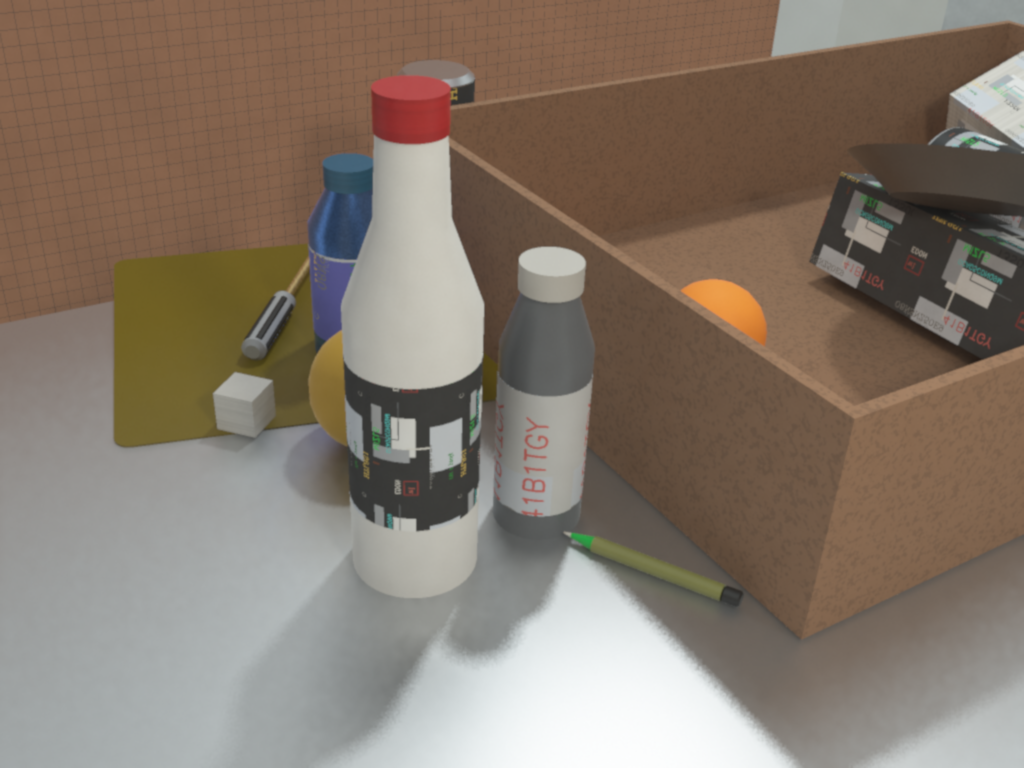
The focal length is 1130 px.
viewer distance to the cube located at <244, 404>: 24 inches.
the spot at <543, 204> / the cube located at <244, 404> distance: 8 inches.
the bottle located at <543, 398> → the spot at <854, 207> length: 14 inches.
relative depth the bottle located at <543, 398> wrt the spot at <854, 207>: -10 inches.
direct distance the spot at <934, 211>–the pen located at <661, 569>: 14 inches.
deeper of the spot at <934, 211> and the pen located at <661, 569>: The spot at <934, 211>.
